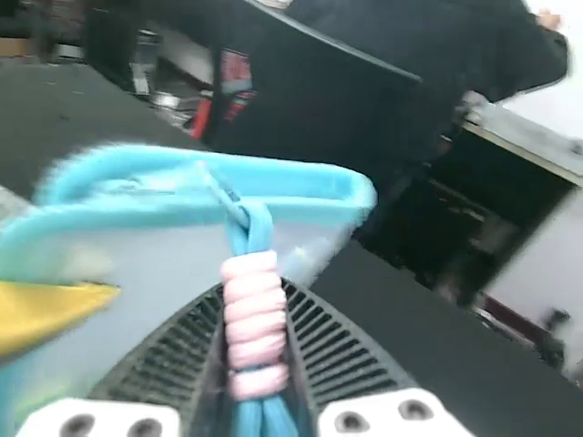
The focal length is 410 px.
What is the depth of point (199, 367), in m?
0.091
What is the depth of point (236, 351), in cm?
10.7
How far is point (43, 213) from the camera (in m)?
0.123
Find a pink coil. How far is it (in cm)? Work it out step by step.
Position in the image: (253, 319)
Edges: (250, 255), (261, 396)
Apparent size = √((261 - 250)² + (396 - 255)²) = 141 px
Actual size ≈ 3.8 cm
Depth = focal length × actual size / apparent size = 410 × 3.8 / 141 = 11.0 cm
